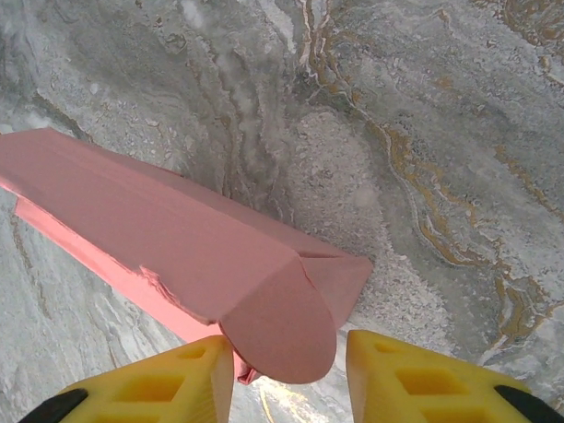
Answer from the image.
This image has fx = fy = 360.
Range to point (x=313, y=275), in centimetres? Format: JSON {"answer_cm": 11.3}
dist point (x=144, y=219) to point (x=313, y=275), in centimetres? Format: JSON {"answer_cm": 5.6}
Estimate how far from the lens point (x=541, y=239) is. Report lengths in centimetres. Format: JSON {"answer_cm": 16.7}
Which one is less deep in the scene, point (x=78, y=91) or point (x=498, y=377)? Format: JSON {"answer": "point (x=498, y=377)"}
